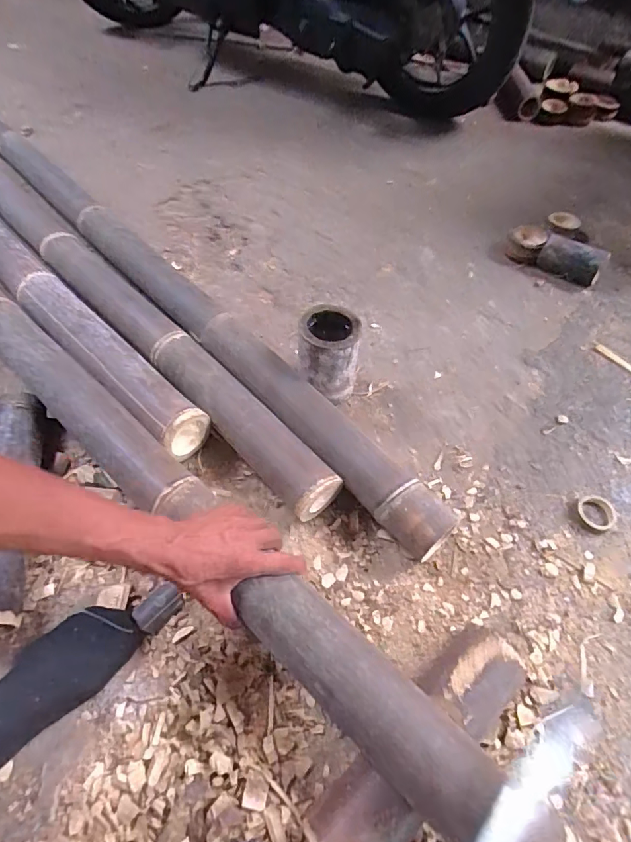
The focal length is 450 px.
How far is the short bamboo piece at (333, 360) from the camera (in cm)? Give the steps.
Opposite edges: (342, 307), (329, 400)
Physical size ≈ 15.4 cm
Apparent size = √((342 - 329)² + (400 - 307)²) = 94 px
Depth = focal length · physical size / apparent size = 450 · 15.4 / 94 = 73.7 cm
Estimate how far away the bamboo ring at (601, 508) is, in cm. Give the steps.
Opposite edges: (576, 512), (616, 512)
Physical size ≈ 5.7 cm
Apparent size = 616 - 576 = 40 px
Depth = focal length · physical size / apparent size = 450 · 5.7 / 40 = 64.1 cm
